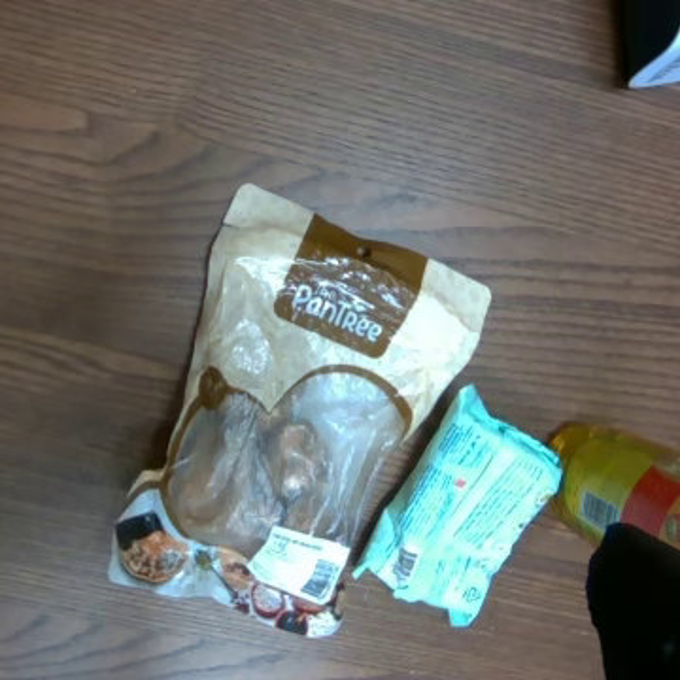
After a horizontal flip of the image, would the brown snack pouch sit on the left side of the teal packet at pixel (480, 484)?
No.
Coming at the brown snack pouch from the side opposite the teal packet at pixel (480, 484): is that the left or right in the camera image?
Left.
